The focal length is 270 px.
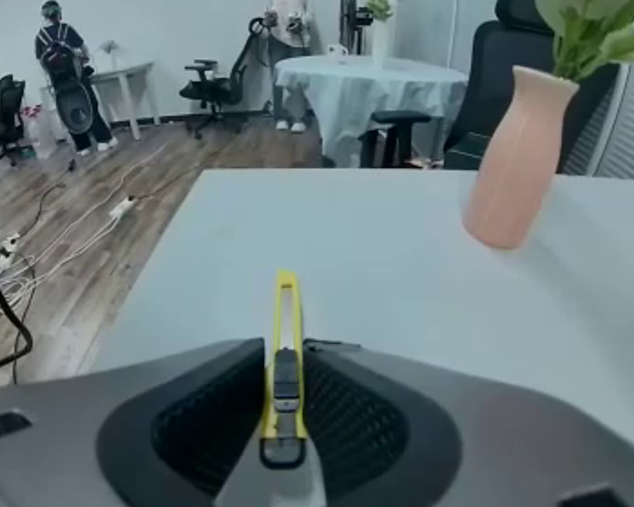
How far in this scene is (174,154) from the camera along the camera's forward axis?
2.070 meters

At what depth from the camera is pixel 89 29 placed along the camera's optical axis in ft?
5.964

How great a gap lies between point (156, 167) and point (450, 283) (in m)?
2.287

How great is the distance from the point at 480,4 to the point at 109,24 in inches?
138.16

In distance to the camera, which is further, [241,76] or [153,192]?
[241,76]

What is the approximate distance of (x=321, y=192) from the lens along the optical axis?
0.260 m

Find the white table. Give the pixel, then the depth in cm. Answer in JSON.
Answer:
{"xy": [426, 272], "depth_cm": 18.9}

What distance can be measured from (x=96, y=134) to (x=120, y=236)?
5.488 feet

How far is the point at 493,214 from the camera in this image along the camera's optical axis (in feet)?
0.636

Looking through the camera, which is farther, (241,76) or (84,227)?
(241,76)

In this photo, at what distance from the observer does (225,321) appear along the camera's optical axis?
0.507ft

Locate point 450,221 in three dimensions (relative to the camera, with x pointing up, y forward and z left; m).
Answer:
(0.025, 0.231, -0.117)

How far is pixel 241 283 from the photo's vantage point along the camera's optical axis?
176mm

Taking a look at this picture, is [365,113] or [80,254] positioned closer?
[365,113]

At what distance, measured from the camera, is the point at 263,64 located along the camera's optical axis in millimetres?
2360

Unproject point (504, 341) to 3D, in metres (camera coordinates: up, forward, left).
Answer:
(-0.054, 0.149, -0.111)

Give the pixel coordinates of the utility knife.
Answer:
(285, 344)

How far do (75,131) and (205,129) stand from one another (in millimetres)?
1356

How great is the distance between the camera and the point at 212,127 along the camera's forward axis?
254.5 cm
